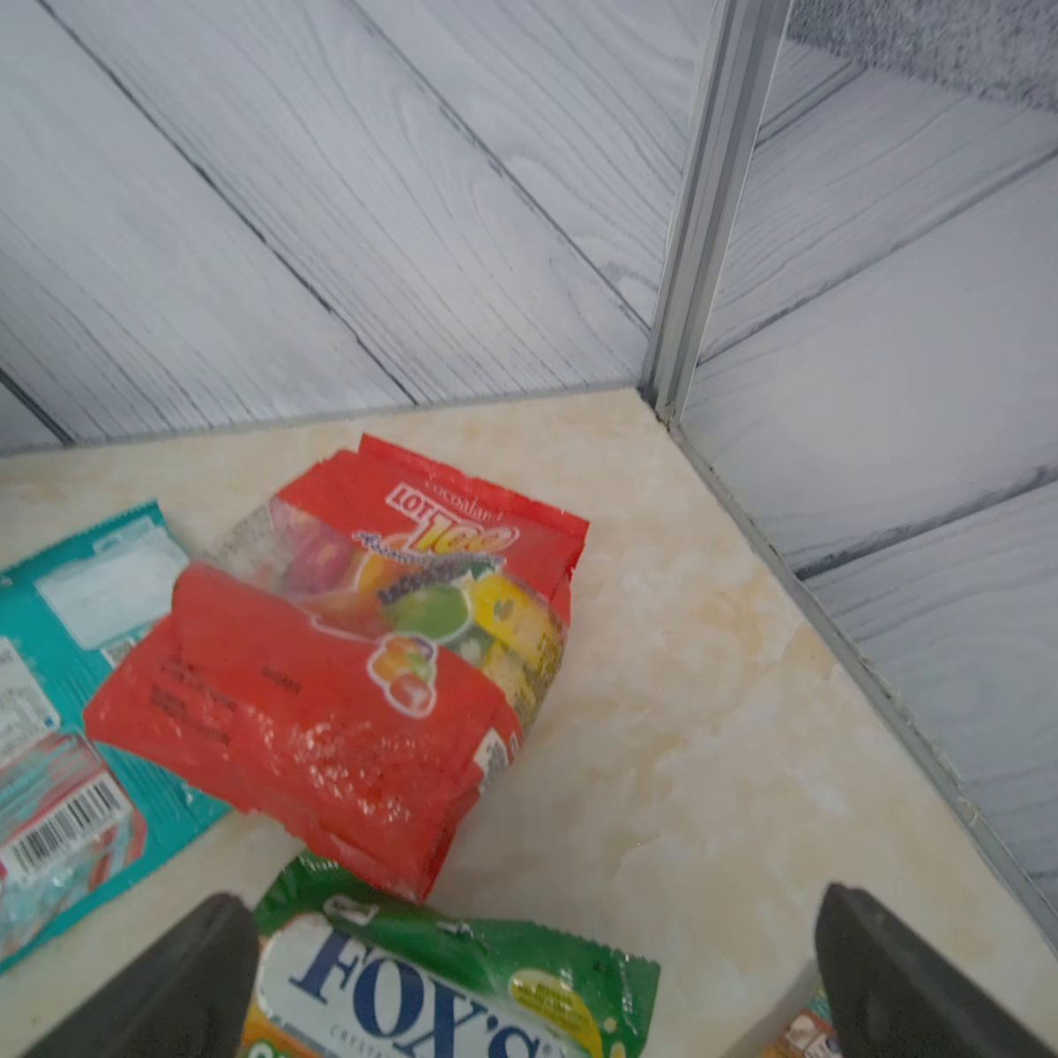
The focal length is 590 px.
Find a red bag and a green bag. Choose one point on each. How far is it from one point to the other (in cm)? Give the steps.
Red bag: pixel (336, 681), depth ≈ 19.4 cm
Green bag: pixel (383, 979), depth ≈ 18.1 cm
Gap across the image ≈ 8.5 cm
Depth gap = 19.4 - 18.1 = 1.3 cm
Distance = √(gap across the image² + depth gap²) = √(8.5² + 1.3²) = 8.6 cm
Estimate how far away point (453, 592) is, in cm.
22.7
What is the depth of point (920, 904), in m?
0.224
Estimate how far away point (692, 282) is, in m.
0.396
